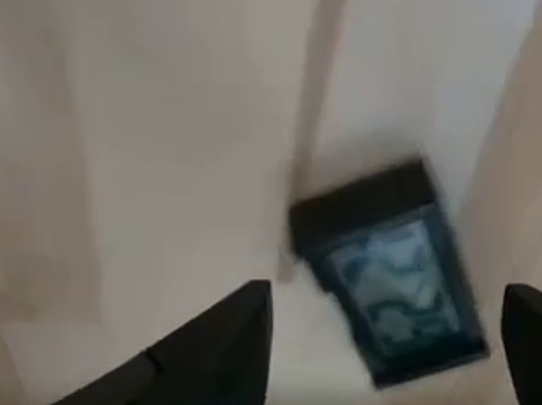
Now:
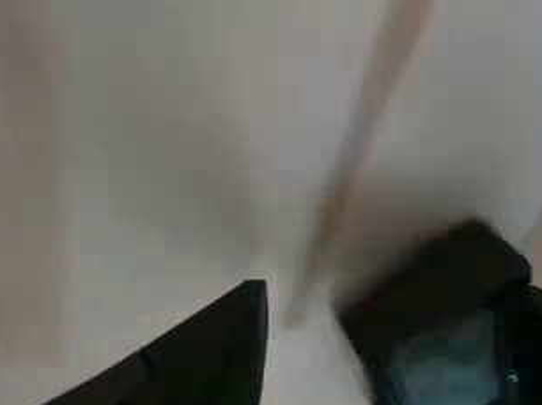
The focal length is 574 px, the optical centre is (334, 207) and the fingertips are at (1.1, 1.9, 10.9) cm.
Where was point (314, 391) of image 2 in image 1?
[309, 346]
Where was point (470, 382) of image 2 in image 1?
[414, 299]
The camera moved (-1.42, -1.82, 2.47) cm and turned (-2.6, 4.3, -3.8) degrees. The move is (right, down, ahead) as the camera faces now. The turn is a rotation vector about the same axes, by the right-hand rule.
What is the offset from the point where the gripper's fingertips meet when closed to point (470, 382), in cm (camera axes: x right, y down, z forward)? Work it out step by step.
In image 1: (414, 299)
Lens distortion: small
With the camera's turn undone = (414, 299) rotated by (2.6, -4.3, 3.8) degrees = (365, 276)
Disparity in y = 276 - 382 = -106 px
Pixels from centre = 276 - 207 = 69 px
Depth = (focal length × move down - pixels from centre × move ahead) / disparity = (574 × (-1.82) - 69 × 2.47) / (-106) = (-1044.68 - 170.43) / (-106) = -1215.11 / (-106) = 11.5 cm
Right of the camera = (x - centre x) × depth / focal length = (470 - 334) × 11.5 / 574 = 2.7 cm
Down from the camera = (y - centre y) × depth / focal length = (382 - 207) × 11.5 / 574 = 3.5 cm
From the fingertips = (right, down, depth) - fingertips = (2.7, 3.5, 11.5) - (1.1, 1.9, 10.9) = (1.6, 1.6, 0.6) cm
Is that point where the fingertips would close? maybe
